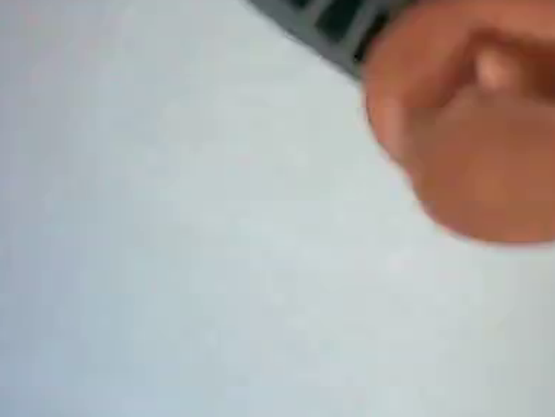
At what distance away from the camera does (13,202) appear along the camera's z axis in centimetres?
13.8

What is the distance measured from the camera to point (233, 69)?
0.12m

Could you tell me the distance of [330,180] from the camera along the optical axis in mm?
129

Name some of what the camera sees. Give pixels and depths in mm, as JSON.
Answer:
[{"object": "copper bolt", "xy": [513, 118], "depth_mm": 70}]

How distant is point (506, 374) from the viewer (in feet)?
0.49

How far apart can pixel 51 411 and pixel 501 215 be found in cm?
13.3

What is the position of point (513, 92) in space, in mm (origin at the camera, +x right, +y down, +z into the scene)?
(25, -12, 70)

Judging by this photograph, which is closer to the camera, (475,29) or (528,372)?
(475,29)

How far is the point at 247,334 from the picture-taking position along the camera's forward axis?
0.492 ft

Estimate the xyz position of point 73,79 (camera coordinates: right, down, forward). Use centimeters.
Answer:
(-3.6, -2.3, 12.3)

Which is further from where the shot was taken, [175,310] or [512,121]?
[175,310]

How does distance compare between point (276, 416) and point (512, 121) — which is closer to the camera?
point (512, 121)

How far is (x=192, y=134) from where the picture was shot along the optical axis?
0.415 feet

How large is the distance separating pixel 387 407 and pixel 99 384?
7.0 cm

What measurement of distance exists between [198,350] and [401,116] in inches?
3.70

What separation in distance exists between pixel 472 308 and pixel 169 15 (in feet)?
0.28

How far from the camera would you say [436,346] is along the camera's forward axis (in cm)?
14.7

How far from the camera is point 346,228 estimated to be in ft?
0.44
